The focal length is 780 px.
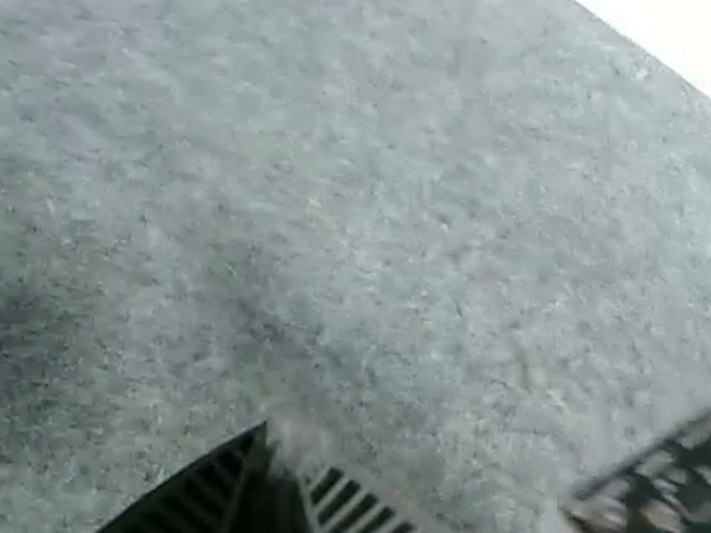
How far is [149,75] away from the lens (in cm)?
31.9

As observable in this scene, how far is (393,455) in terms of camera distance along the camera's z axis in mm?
261

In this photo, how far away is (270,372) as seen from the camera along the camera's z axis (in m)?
0.26

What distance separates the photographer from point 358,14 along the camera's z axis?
0.39 metres

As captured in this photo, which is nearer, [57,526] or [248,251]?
[57,526]

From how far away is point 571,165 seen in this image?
1.248 feet

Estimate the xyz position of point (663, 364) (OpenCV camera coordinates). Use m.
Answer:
(0.128, 0.041, 0.329)

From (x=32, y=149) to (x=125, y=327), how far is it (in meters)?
0.08

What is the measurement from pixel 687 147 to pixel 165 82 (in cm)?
27.0

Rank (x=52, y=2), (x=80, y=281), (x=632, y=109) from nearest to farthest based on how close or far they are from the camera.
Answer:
(x=80, y=281)
(x=52, y=2)
(x=632, y=109)

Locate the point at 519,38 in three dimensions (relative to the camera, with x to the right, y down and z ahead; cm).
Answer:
(8.6, -11.8, 42.3)

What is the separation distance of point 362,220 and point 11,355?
142 mm

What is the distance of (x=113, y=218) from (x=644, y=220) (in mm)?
243

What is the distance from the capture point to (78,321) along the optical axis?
24.9 cm

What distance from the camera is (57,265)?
0.26 metres

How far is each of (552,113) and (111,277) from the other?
0.24 metres

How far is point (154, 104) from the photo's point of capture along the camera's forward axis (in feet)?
1.02

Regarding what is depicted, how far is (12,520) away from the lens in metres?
0.21

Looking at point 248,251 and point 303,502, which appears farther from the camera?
point 248,251

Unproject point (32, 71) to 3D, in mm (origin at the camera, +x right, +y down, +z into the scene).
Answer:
(-123, -74, 299)

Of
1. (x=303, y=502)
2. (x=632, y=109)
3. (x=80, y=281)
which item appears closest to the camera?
(x=303, y=502)

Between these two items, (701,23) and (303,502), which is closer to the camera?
(303,502)

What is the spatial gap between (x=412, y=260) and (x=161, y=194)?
101mm
